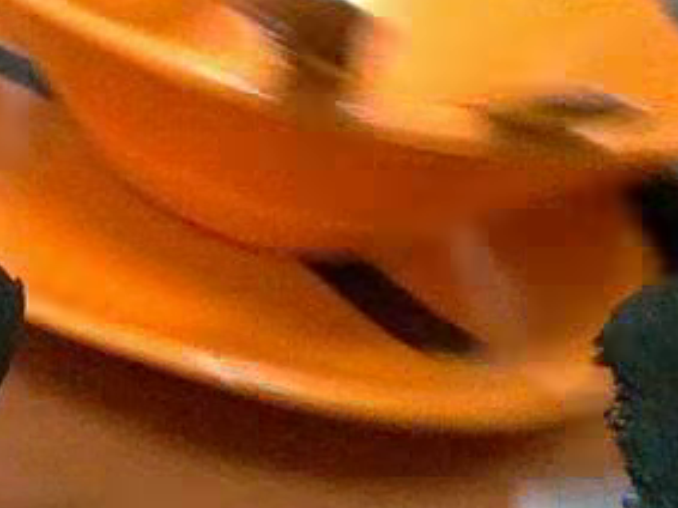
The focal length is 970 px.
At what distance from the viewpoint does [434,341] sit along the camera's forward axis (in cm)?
18.9

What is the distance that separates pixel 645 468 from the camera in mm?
97

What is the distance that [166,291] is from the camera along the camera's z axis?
17.7 centimetres

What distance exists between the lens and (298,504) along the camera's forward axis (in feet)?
0.506

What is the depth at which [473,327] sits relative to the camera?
0.195 metres

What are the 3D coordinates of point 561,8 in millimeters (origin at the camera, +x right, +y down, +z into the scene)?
(60, -67, 264)

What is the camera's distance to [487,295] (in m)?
0.207

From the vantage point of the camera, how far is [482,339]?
0.193 metres

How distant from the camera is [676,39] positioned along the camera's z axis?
246 millimetres

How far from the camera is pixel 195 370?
14.2cm

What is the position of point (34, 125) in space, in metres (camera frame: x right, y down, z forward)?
(-0.071, -0.030, 0.218)
